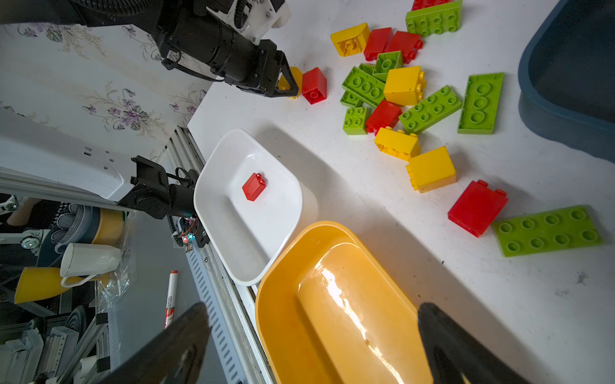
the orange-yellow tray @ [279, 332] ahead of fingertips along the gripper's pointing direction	10.5 centimeters
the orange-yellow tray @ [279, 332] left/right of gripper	left
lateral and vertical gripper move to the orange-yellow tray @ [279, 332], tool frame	left 3.8 centimeters, then down 18.3 centimeters
